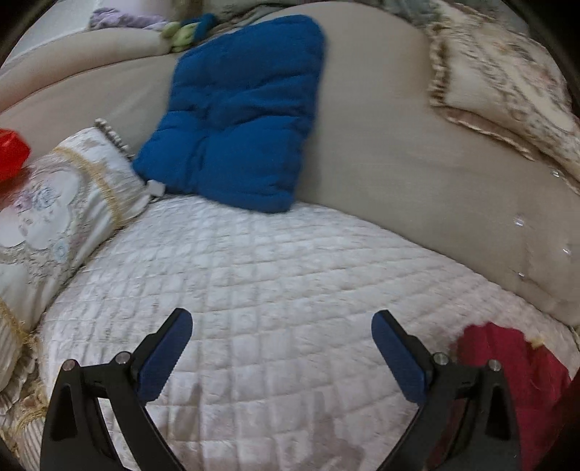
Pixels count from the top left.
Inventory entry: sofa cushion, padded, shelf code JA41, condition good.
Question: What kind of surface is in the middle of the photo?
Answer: It is a pale quilted fabric cover, spread over what looks like a sofa seat.

Question: Now find how far the blue padded cushion near column 239, row 120 is from the point at column 304, row 292.
Answer: 35.6cm.

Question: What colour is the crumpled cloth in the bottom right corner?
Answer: Dark red

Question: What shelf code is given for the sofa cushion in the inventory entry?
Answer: The shelf code given is JA41.

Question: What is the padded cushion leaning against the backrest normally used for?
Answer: Sitting on or leaning against

Question: what depth is the point at column 174, row 350 at
Answer: 8.6cm.

